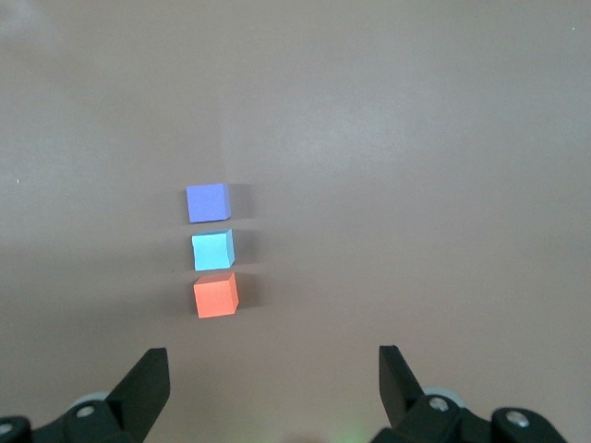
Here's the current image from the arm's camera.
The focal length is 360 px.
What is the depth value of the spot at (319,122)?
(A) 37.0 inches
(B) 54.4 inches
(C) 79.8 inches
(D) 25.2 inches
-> (D) 25.2 inches
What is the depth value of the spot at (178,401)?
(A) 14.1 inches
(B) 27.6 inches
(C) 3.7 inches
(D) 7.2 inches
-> (B) 27.6 inches
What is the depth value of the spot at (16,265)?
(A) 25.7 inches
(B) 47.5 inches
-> (A) 25.7 inches
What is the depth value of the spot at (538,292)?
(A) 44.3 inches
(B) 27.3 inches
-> (B) 27.3 inches
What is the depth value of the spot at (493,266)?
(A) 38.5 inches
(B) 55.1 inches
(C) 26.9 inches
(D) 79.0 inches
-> (C) 26.9 inches
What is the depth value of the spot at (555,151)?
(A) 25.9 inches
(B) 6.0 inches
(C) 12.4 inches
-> (A) 25.9 inches
